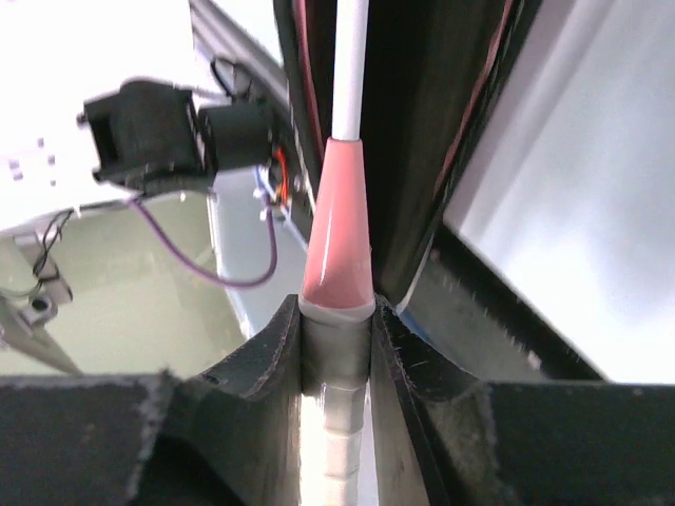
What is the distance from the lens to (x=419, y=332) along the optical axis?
27.7 centimetres

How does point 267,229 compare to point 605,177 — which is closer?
point 605,177

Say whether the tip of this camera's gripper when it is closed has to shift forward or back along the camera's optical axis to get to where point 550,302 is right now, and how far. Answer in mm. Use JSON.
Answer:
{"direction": "forward", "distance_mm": 30}

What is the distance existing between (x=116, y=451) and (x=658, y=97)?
16.0 centimetres

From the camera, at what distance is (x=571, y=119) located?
0.491 ft

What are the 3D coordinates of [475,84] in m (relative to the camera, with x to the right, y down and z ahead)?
(0.052, -0.067, 0.162)

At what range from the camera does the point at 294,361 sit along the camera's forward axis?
99mm

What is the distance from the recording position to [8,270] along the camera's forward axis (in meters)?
0.687

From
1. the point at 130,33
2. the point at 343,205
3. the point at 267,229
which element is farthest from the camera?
the point at 130,33

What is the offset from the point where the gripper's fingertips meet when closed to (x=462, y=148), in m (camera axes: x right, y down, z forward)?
(0.054, -0.064, 0.030)

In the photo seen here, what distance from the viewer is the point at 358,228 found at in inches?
4.24

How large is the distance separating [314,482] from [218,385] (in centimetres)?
9.9

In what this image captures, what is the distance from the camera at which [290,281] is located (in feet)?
1.569

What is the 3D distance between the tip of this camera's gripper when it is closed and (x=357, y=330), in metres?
0.031

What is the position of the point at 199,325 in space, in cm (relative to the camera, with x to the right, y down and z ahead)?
(-45.9, 22.5, 132.5)

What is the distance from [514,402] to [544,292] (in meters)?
0.165

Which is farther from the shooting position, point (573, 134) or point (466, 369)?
point (466, 369)

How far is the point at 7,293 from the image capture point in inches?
27.99

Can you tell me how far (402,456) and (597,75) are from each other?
0.140 metres

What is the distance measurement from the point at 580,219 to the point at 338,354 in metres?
0.108

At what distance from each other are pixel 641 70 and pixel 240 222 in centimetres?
54.6

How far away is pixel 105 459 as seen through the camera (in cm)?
3.0

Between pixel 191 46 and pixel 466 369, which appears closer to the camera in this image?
pixel 466 369

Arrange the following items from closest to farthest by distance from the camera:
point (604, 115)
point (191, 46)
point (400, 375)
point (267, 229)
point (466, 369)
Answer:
point (400, 375), point (604, 115), point (466, 369), point (267, 229), point (191, 46)

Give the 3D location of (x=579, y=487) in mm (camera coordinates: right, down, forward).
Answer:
(17, 17, 29)

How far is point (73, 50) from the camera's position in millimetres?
535

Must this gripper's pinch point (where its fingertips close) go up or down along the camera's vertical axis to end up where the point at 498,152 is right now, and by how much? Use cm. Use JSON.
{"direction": "up", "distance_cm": 6.3}
